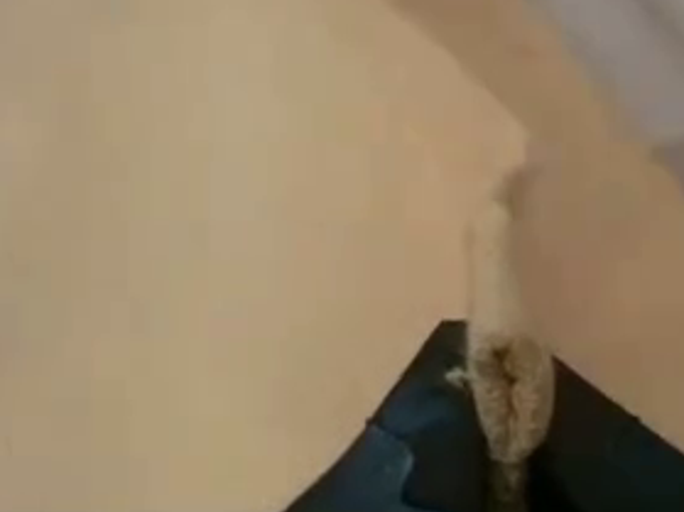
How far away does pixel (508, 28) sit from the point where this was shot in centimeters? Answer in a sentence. It's roughly 22.3 centimetres from the lens.
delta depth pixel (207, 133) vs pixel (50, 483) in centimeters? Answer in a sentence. Pixel (207, 133) is 3.0 centimetres farther back.
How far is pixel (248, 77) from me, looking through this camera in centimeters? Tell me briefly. Maybe 23.2 centimetres.
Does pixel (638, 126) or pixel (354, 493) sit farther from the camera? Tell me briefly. Looks like pixel (638, 126).
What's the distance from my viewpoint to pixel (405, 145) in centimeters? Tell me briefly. About 20.8 centimetres.
